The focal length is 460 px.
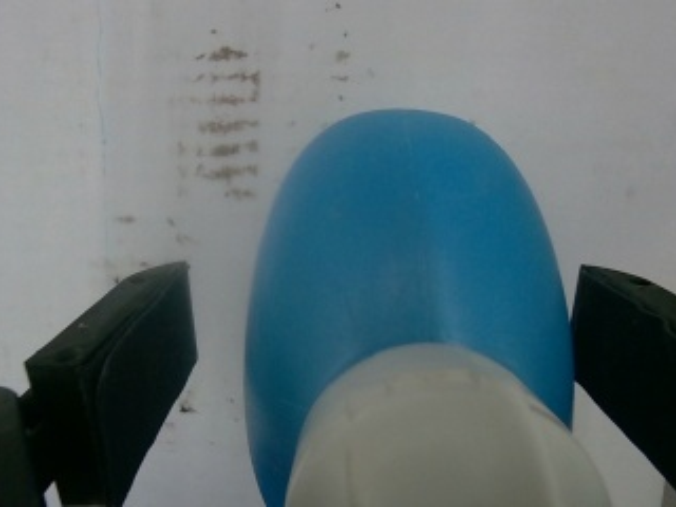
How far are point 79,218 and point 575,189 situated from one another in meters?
0.25

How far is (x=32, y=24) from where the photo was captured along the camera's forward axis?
0.21 meters

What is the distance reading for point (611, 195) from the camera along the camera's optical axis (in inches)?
8.80

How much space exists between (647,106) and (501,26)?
80mm

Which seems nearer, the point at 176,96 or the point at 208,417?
the point at 176,96

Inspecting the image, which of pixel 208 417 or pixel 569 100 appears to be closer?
pixel 569 100

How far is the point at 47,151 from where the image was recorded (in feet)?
0.73

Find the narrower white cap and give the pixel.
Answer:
[442, 434]

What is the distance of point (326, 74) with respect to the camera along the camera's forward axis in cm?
21.6

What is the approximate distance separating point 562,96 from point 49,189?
0.835ft

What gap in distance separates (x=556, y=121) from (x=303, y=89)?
0.401ft

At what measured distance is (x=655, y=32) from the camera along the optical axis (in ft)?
0.70

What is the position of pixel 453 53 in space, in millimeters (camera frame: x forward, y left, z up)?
(215, -54, 94)

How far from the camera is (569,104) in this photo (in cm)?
21.8

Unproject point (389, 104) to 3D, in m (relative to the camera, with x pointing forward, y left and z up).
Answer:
(0.218, -0.025, 0.071)

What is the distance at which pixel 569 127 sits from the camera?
0.22 m

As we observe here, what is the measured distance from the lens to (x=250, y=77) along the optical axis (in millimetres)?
217
